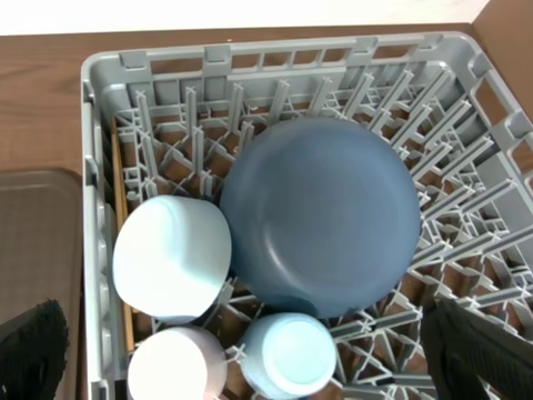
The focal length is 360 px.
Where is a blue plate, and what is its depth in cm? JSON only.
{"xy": [321, 217], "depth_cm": 31.0}
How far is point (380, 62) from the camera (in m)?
0.453
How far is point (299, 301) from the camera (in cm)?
31.0
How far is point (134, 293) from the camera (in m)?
0.291
